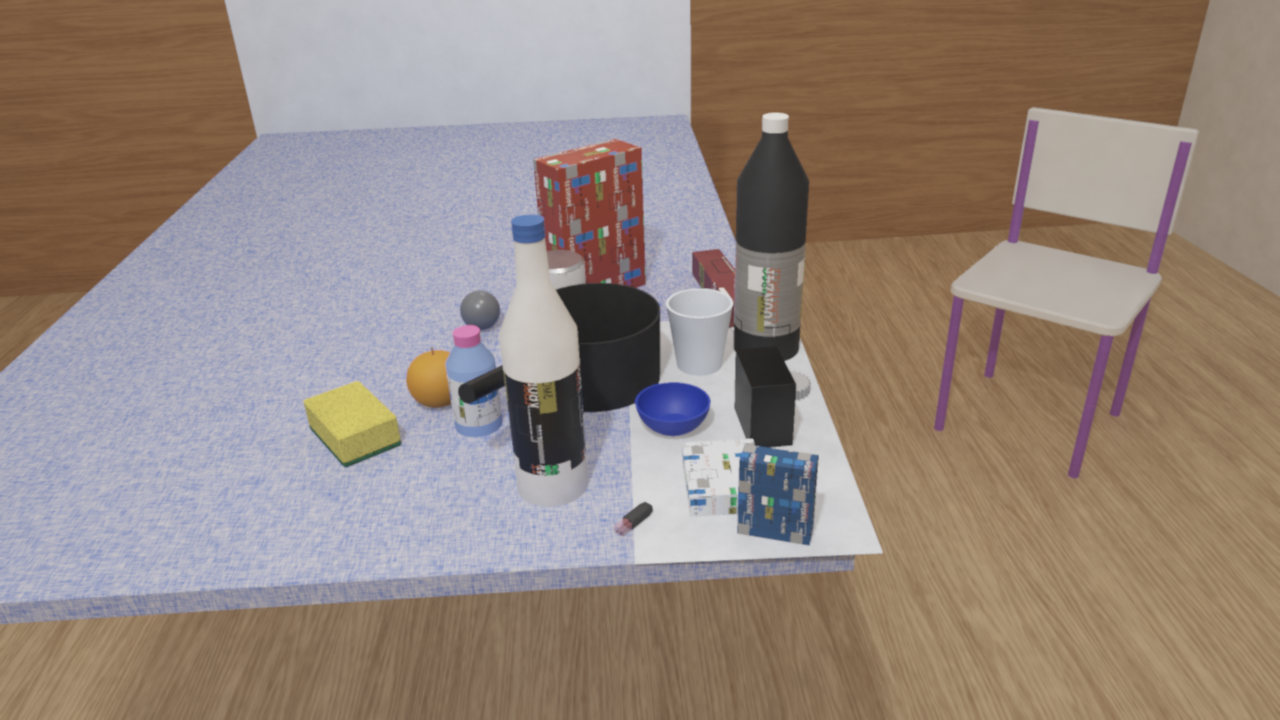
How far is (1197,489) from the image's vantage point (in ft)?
7.945

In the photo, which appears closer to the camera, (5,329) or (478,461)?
(478,461)

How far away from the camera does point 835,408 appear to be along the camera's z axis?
110.92 inches

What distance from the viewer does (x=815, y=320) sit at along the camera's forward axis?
10.927 feet

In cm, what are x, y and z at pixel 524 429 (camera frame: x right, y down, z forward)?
(-11.5, 6.9, 91.8)

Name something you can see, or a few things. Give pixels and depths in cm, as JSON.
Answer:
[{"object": "plug", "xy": [633, 518], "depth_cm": 91.9}, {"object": "ball", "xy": [480, 309], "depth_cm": 127.8}]

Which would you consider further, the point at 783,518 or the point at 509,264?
the point at 509,264

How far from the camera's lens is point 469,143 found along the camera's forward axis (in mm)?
2141

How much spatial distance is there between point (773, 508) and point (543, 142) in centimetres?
144.5

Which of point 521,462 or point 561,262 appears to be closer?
point 521,462

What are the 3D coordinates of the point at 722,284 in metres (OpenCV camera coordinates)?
(0.119, -0.109, 1.329)

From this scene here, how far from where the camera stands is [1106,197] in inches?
99.01

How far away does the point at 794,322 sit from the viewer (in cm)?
118.9

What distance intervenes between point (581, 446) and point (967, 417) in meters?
2.080

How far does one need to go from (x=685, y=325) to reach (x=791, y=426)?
0.649 feet

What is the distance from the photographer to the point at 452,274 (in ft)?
4.883

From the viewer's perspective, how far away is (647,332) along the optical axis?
1.097 m

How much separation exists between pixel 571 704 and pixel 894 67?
279.2cm
